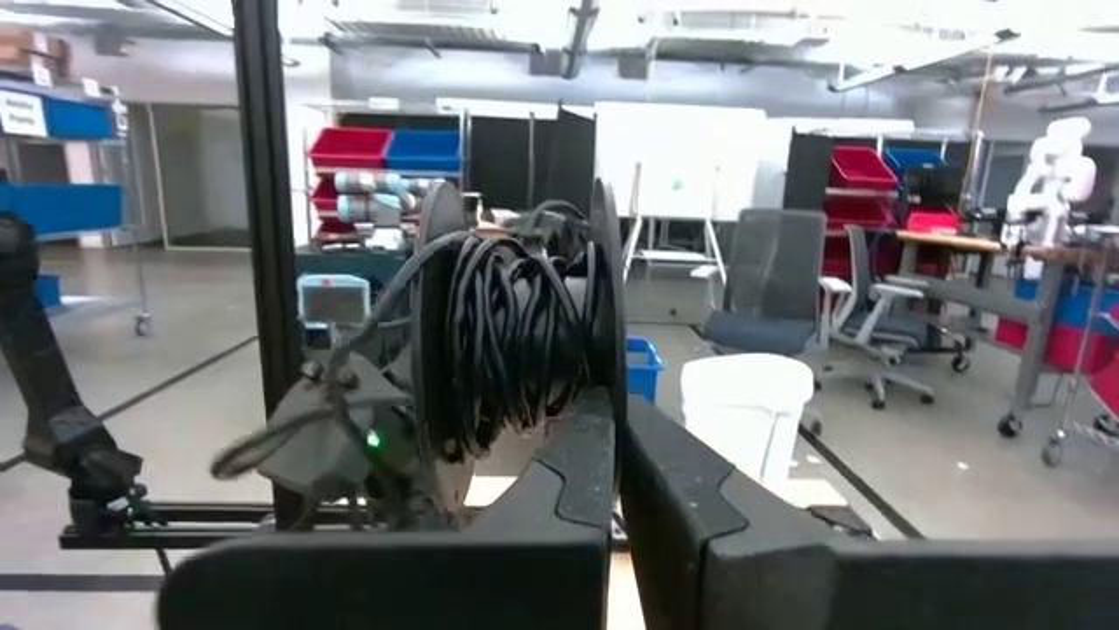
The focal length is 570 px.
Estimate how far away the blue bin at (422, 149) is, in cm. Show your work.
Real size ~ 45.4 cm
Edges: (389, 150), (459, 152)
Size in the image = sqrt((459 - 389)**2 + (152 - 150)**2) = 70 px
Distance = focal length * real size / size in the image = 570 * 45.4 / 70 = 369.7 cm
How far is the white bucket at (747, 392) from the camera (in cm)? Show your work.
Real size ~ 40.5 cm
Edges: (682, 392), (796, 427)
Size in the image = sqrt((796 - 682)**2 + (427 - 392)**2) = 119 px
Distance = focal length * real size / size in the image = 570 * 40.5 / 119 = 194.0 cm
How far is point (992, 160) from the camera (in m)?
4.555
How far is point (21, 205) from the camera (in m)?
3.030
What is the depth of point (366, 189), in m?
2.406
